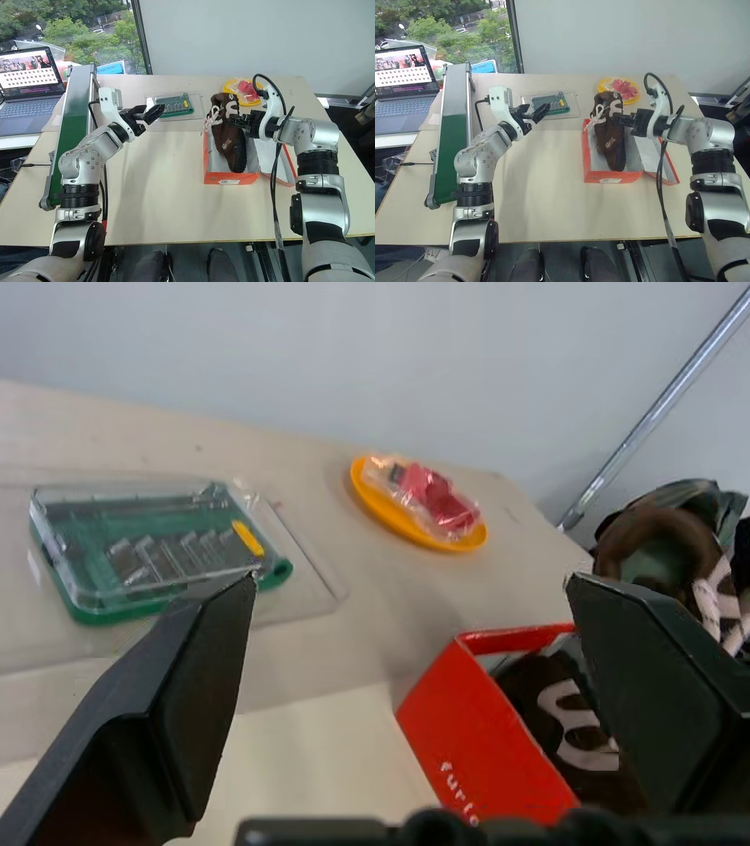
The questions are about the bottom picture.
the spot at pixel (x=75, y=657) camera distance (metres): 0.252
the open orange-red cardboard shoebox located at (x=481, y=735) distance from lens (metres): 0.264
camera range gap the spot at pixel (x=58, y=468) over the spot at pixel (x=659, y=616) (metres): 0.275
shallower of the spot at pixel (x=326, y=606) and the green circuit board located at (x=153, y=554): green circuit board located at (x=153, y=554)
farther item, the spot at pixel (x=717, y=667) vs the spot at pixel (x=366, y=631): spot at pixel (x=366, y=631)
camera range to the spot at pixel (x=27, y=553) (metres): 0.283
